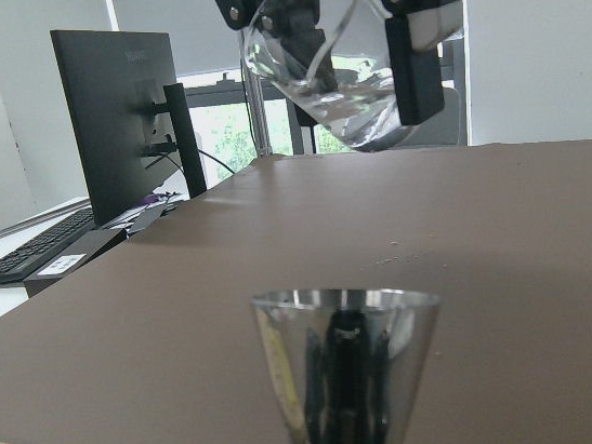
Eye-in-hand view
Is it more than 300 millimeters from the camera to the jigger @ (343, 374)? No.
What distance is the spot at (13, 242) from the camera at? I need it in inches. Approximately 50.6 inches.
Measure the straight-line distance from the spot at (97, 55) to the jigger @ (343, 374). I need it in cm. Approximately 88.3 centimeters.
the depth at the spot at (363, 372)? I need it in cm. Approximately 13.4 centimeters.
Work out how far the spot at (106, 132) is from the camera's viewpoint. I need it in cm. Approximately 88.3 centimeters.
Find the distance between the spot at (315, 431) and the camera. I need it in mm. Approximately 117 millimeters.
